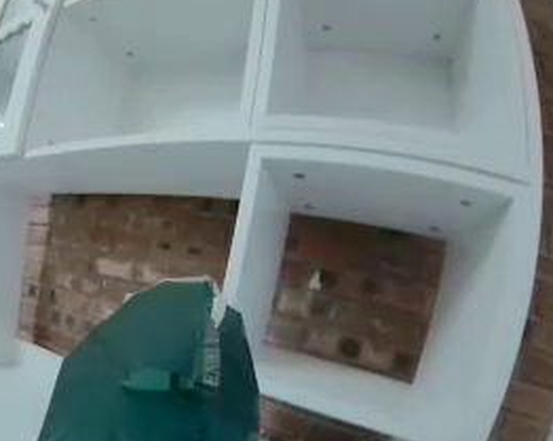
Q: Which is further into the scene, the spot at pixel (298, 66) or the spot at pixel (79, 159)?
A: The spot at pixel (298, 66).
Q: Which is further into the scene, the spot at pixel (349, 146) or the spot at pixel (17, 121)?
A: The spot at pixel (17, 121).
Q: Which is further into the scene, the spot at pixel (387, 157) or the spot at pixel (64, 74)?
A: The spot at pixel (64, 74).
Q: Camera distance of the spot at pixel (53, 323)?
A: Roughly 0.736 meters.
Q: What is the Euclidean distance between the spot at pixel (17, 121) and the spot at pixel (64, 74)?
A: Roughly 0.146 meters.
Q: How far from the spot at pixel (349, 146) is the spot at pixel (387, 157)?
A: Roughly 0.038 meters.
